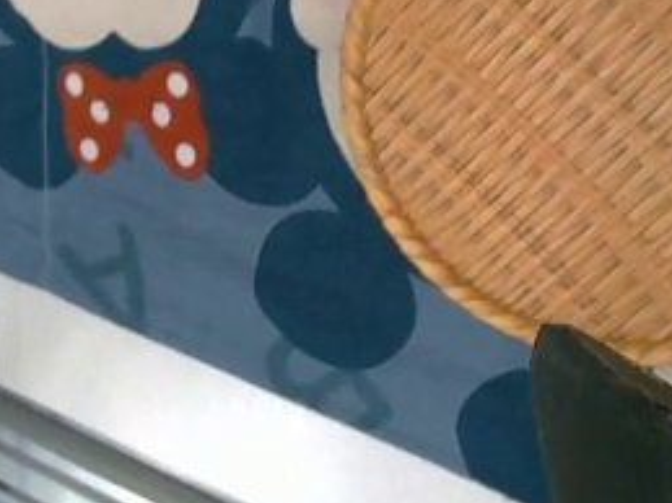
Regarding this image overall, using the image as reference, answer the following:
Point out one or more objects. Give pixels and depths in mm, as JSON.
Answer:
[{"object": "plate", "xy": [642, 76], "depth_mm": 321}]

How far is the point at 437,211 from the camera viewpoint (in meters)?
0.365

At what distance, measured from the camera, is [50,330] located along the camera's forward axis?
517mm

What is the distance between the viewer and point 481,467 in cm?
42.0

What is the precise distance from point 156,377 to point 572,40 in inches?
10.42

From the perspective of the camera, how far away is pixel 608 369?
0.413 ft

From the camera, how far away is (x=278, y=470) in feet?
1.574

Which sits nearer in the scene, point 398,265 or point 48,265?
point 398,265

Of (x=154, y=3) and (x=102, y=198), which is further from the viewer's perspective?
(x=102, y=198)

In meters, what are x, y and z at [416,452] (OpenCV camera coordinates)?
(0.033, 0.084, 0.434)

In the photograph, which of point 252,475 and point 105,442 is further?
point 105,442

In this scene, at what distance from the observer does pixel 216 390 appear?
476 mm

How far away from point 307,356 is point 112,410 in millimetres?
134

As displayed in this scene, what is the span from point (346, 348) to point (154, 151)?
11.7 centimetres

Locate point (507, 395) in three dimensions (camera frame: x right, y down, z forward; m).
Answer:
(0.066, 0.055, 0.401)

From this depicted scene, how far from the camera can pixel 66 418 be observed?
543 mm

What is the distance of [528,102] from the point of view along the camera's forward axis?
0.341 m
